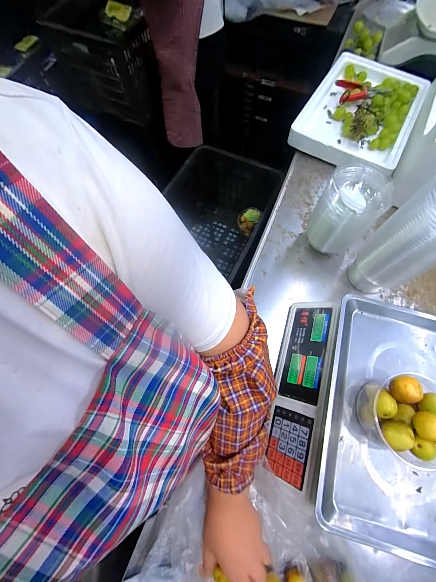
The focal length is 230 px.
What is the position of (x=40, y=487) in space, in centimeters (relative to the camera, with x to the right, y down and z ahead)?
(-10.8, 12.1, 13.9)

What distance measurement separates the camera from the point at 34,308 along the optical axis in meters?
0.12

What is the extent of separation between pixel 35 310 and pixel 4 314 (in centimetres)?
1.2

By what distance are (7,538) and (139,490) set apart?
0.07 m

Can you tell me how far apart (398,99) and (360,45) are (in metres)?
0.32

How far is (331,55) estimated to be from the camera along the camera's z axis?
3.921ft

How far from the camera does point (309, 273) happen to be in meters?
0.54

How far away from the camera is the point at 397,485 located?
297 millimetres

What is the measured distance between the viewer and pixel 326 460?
313 millimetres

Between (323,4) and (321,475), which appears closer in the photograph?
(321,475)

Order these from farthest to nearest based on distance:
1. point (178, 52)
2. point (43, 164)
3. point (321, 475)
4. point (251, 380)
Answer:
point (178, 52), point (321, 475), point (251, 380), point (43, 164)

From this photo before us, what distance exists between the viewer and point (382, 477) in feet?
0.99

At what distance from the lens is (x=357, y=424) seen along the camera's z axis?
1.088ft

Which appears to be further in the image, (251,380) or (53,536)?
(251,380)

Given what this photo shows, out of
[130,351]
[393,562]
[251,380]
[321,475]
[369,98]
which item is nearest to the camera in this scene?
[130,351]

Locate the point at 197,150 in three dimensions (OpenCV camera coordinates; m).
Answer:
(-0.070, -0.495, 0.852)

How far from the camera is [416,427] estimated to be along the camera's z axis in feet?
0.88

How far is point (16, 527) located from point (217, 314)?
183mm

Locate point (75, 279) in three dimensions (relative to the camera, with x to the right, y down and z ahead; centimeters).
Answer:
(-7.4, -0.5, 12.4)

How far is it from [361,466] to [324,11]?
1.79 metres

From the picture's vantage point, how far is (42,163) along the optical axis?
11.9 cm

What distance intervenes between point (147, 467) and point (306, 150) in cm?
79.4

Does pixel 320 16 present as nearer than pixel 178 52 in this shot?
No
